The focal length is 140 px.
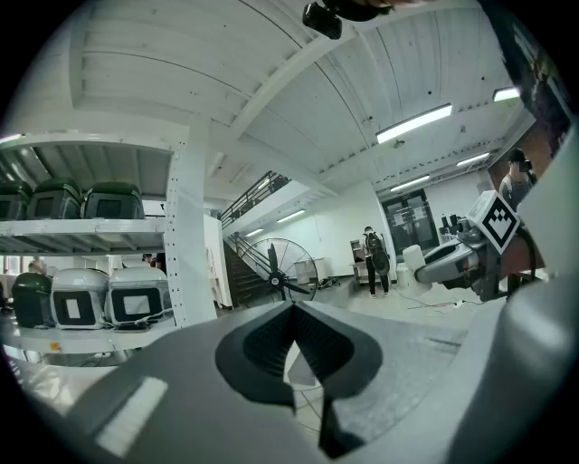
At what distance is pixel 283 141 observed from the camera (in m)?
1.731

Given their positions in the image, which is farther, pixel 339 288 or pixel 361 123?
pixel 339 288

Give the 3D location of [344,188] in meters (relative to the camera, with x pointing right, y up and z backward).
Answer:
(1.459, 1.224, -3.490)

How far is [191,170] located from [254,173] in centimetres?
500.7

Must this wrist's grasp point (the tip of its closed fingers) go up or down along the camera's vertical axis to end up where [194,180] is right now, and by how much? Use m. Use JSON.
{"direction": "up", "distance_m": 0.479}

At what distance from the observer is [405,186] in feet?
9.821

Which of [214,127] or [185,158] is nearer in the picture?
[185,158]

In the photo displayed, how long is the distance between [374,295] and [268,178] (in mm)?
4129

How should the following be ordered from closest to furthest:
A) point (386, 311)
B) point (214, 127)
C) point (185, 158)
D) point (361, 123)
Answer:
1. point (185, 158)
2. point (214, 127)
3. point (361, 123)
4. point (386, 311)

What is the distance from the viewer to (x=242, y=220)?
4.325m

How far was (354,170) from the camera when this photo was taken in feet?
9.053

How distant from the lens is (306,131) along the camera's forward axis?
5.290ft

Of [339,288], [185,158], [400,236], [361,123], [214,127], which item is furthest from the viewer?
[400,236]

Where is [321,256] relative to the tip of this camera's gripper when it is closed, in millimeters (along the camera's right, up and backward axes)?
(870, -604, -3686)

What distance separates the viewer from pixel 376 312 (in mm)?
1929

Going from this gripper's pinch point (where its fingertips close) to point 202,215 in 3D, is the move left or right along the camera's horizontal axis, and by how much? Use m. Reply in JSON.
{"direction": "left", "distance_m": 0.701}

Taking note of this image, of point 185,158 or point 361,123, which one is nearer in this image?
point 185,158

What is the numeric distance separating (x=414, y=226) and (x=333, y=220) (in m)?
3.396

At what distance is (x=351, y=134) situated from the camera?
5.635 feet

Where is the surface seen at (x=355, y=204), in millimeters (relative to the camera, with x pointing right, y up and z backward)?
(1675, 743, -3327)

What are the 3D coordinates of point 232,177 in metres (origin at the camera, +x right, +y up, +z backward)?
(-2.755, 2.622, -5.884)

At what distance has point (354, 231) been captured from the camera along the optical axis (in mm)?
3335

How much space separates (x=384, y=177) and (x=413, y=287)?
9.487ft

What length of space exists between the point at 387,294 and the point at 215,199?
7.185 metres

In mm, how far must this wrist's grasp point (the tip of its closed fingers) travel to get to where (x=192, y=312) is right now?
1036

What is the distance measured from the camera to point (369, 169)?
2.780 metres

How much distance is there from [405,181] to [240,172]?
614.8 cm
